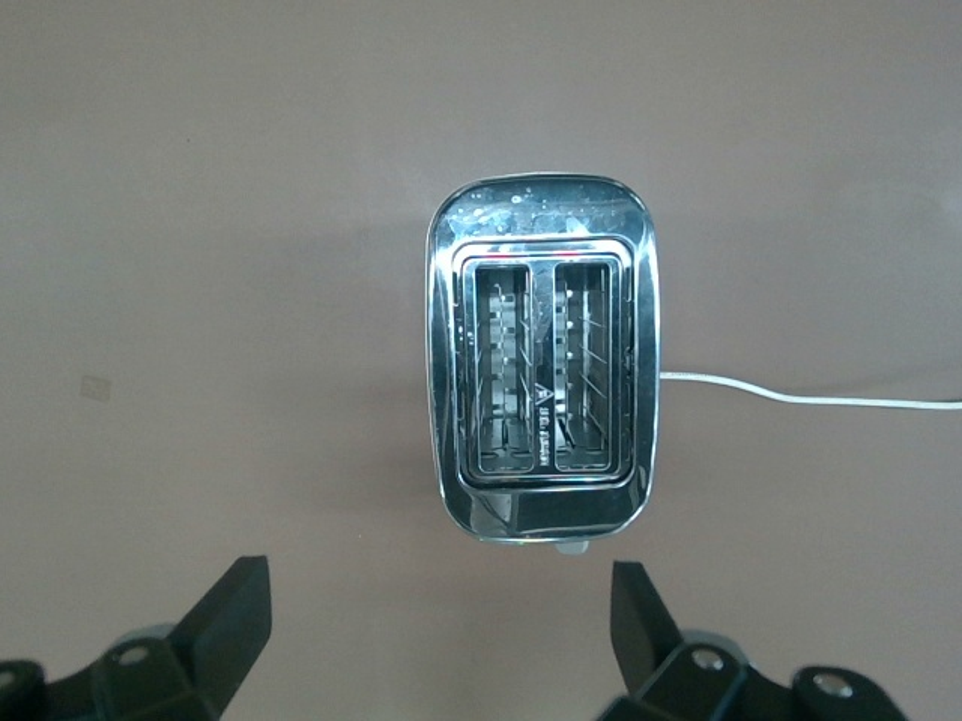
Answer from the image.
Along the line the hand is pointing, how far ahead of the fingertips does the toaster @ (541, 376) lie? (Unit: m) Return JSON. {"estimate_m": 0.229}
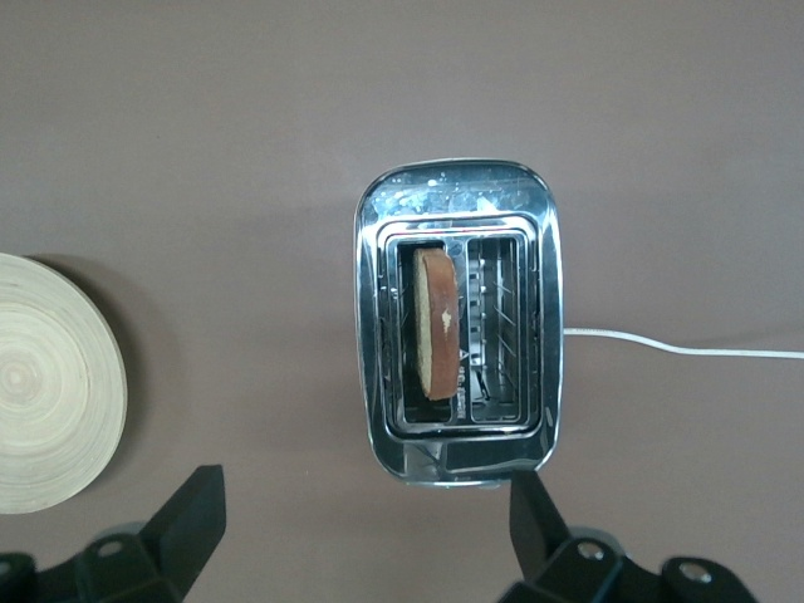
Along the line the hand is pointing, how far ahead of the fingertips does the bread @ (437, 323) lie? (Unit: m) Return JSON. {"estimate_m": 0.155}
